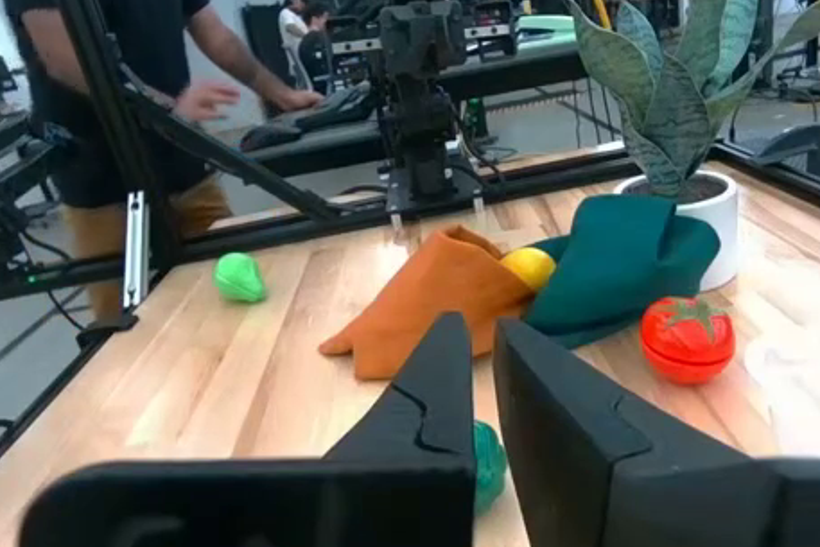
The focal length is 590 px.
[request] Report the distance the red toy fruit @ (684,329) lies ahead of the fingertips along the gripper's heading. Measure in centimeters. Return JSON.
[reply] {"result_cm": 21.6}
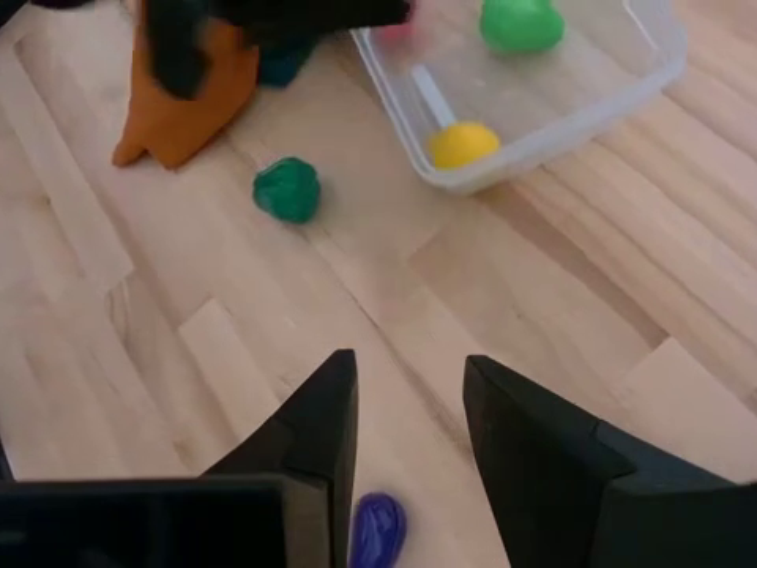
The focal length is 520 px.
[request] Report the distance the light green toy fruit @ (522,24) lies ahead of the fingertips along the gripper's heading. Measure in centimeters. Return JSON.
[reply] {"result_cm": 30.4}
